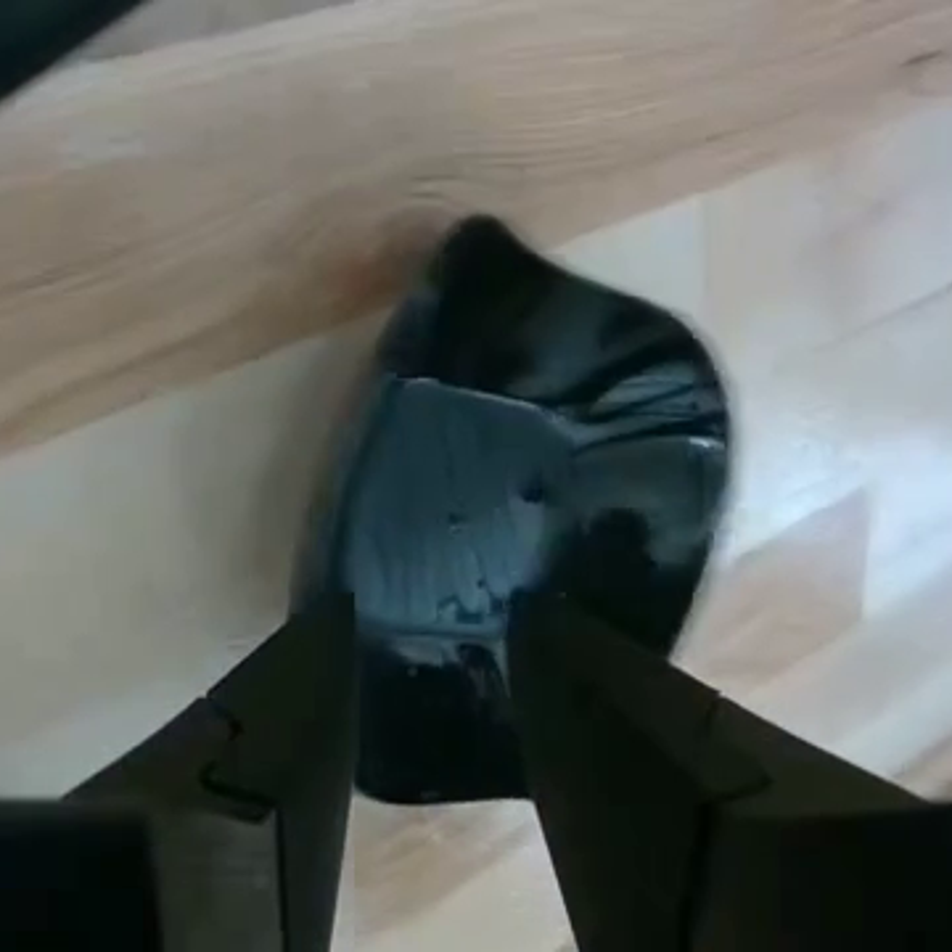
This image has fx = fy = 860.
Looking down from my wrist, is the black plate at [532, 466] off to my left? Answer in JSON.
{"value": false}

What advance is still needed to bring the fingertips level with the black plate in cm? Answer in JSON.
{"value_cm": 3.3}

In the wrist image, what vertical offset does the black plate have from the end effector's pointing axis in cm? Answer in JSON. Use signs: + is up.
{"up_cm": 1.1}

